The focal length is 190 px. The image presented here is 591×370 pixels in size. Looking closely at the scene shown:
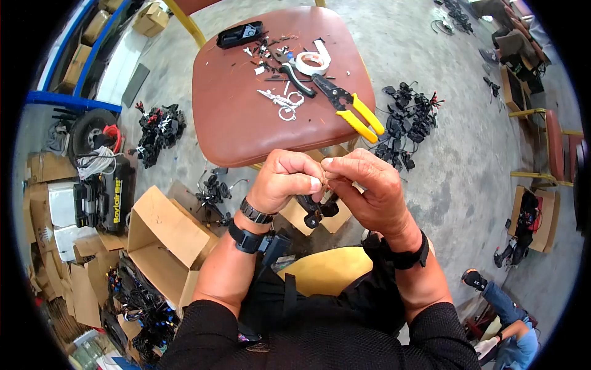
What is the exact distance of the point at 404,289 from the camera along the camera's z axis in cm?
25.6

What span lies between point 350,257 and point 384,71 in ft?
2.64

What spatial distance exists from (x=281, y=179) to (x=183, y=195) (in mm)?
869

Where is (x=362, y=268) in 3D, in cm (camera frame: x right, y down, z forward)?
(18.8, 24.4, 51.6)

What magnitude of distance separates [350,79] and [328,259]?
0.49 meters

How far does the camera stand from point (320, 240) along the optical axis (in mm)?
803

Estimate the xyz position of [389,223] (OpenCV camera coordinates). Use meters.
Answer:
(0.111, 0.043, 0.215)

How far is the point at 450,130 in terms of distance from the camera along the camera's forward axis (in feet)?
2.23

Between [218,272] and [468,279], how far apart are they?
1.33 m

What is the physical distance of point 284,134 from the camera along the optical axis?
33.1 cm

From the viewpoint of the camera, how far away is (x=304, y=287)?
52.3 centimetres

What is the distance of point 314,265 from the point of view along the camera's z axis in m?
0.55

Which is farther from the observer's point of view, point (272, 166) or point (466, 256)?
point (466, 256)

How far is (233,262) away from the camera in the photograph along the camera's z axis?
27.4cm

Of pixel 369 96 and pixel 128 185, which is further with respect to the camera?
pixel 128 185

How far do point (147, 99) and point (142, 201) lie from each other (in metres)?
0.75

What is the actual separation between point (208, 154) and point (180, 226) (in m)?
0.43

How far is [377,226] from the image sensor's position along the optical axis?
0.22 m

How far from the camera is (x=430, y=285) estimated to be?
23.0 centimetres

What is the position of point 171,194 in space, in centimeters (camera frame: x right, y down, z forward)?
(-71.0, 3.2, 87.1)

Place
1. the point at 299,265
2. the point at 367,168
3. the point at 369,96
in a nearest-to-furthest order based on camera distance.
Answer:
the point at 367,168 < the point at 369,96 < the point at 299,265

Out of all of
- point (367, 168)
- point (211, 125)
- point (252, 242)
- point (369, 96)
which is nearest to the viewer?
point (367, 168)

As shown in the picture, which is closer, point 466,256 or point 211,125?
point 211,125
